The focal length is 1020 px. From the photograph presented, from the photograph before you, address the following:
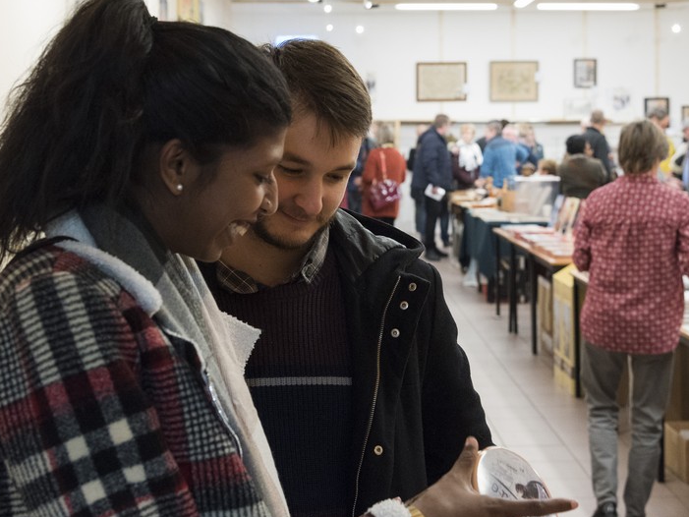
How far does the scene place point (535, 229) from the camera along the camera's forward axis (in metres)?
9.18

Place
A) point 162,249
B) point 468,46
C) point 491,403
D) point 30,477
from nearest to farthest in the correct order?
point 30,477 → point 162,249 → point 491,403 → point 468,46

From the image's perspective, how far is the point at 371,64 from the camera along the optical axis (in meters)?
17.9

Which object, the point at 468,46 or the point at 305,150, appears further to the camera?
the point at 468,46

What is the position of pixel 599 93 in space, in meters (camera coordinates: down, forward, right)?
(-2.87, 18.07, 4.43)

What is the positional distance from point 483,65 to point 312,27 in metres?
3.04

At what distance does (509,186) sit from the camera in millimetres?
11291

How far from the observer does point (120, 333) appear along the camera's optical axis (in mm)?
874

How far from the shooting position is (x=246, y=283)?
1565mm

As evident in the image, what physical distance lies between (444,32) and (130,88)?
1752 centimetres

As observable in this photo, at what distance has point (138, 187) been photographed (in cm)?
99

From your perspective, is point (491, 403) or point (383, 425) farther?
point (491, 403)

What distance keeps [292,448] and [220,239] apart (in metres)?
0.54

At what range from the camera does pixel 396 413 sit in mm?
1506

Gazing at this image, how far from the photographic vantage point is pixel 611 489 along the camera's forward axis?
444 cm

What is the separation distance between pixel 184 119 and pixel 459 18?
17551 millimetres

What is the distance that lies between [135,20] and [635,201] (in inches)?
140

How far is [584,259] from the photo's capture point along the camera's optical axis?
4593 millimetres

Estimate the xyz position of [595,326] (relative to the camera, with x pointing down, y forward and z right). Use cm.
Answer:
(29, 436, 106)

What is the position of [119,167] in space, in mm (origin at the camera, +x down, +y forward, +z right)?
(-84, 946, -209)

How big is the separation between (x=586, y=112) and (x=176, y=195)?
17731 mm

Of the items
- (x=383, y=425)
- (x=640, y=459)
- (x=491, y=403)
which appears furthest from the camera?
(x=491, y=403)

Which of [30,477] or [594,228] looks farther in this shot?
[594,228]
